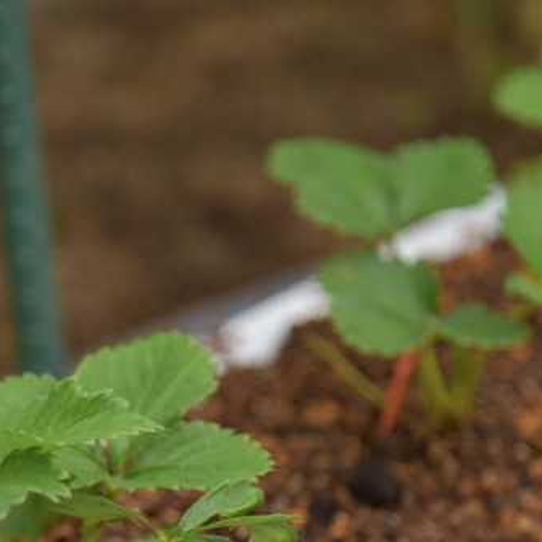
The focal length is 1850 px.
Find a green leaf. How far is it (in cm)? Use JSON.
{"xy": [381, 181], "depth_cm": 78.1}
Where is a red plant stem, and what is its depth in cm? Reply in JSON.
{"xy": [396, 391], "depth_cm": 79.1}
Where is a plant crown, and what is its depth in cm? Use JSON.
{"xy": [50, 483], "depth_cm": 57.4}
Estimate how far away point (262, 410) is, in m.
0.809
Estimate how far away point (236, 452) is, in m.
0.633
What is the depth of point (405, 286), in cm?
74.3
